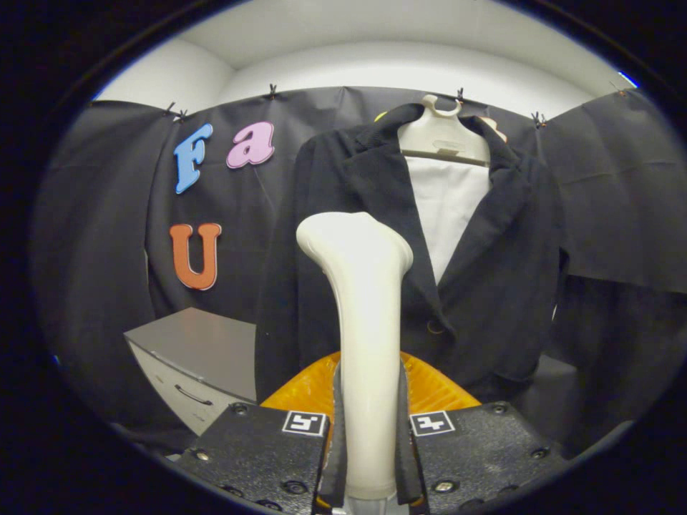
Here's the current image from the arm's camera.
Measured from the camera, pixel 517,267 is 9 inches away.
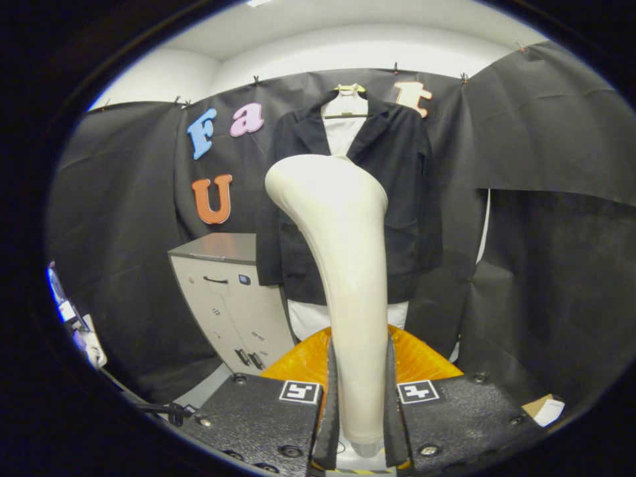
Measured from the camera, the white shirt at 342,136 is 19 inches away.
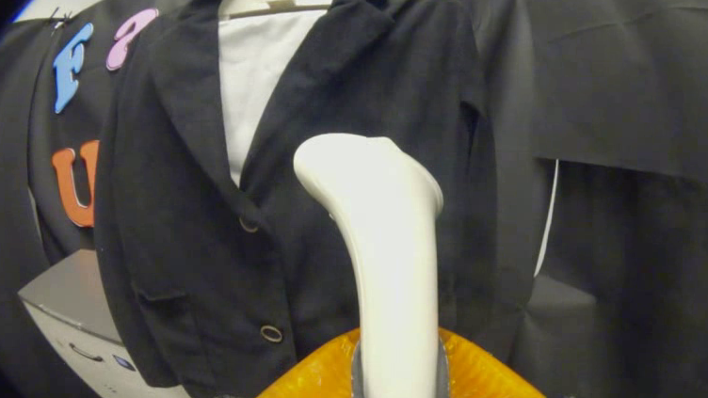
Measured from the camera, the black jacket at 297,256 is 10 inches away.
